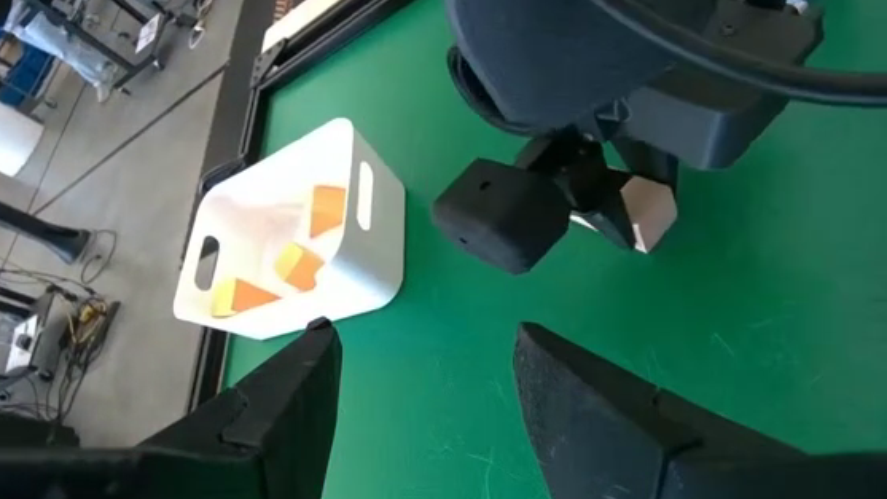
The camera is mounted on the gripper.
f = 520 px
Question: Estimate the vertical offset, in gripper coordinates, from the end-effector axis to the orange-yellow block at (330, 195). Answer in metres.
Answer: down: 0.060

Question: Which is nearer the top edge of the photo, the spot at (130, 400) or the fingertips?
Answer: the fingertips

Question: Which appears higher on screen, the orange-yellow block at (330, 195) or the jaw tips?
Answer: the orange-yellow block at (330, 195)

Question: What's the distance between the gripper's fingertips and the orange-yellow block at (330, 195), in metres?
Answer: 0.391

